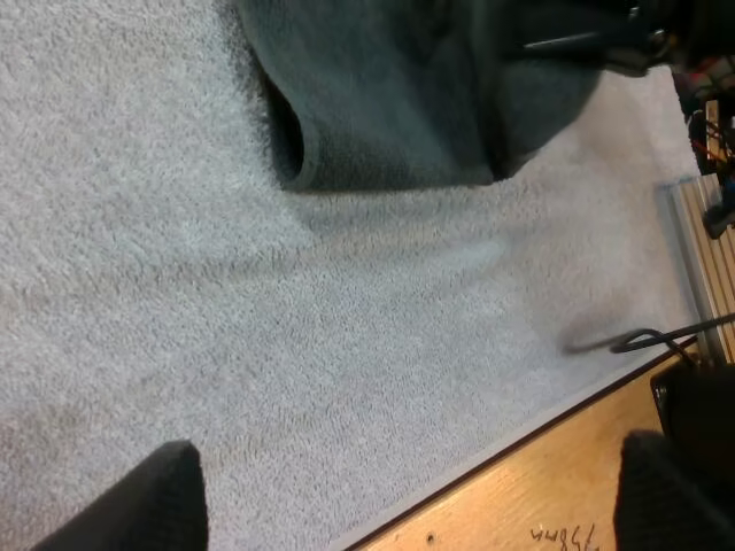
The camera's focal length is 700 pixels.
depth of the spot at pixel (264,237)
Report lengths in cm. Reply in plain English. The distance from the camera to the spot at pixel (264,237) is 33.8 cm.
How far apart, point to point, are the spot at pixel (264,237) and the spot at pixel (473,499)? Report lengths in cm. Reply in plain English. The segment joining the spot at pixel (264,237) and the spot at pixel (473,499) has a length of 19.3 cm.
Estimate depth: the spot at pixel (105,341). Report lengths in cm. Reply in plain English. From where the picture was taken, the spot at pixel (105,341) is about 28.1 cm away.
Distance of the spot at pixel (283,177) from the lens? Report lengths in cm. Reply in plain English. The range from the camera to the spot at pixel (283,177) is 35.0 cm.
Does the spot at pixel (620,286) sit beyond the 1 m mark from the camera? No
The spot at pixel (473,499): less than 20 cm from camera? No
